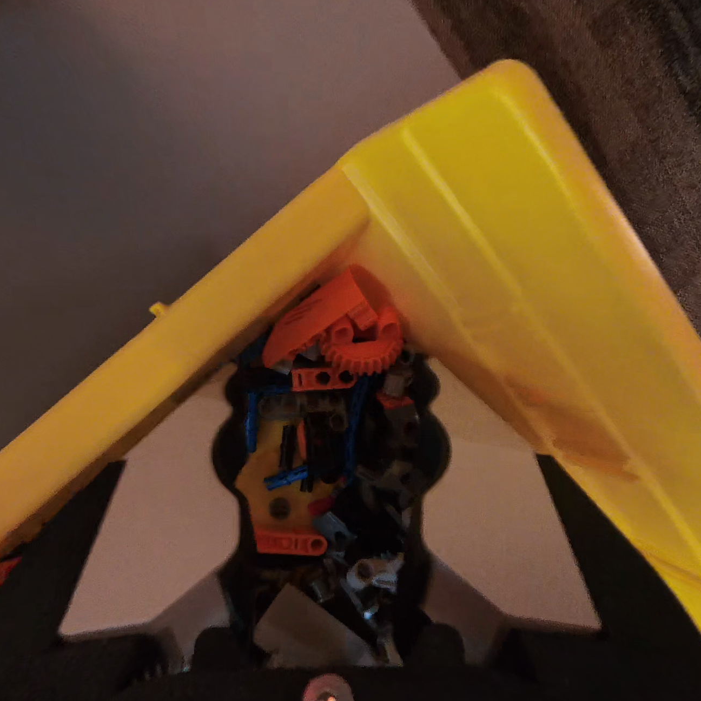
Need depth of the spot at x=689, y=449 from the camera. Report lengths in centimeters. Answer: 8.9 centimeters.
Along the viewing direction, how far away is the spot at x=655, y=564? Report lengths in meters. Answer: About 0.131 meters from the camera.
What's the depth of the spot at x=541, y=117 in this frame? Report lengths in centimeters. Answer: Close to 7.2 centimeters.
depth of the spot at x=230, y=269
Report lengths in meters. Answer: I'd say 0.112 meters.
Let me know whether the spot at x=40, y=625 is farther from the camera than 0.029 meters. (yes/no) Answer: yes
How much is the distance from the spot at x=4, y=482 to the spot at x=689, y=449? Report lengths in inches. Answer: It's about 6.1 inches.
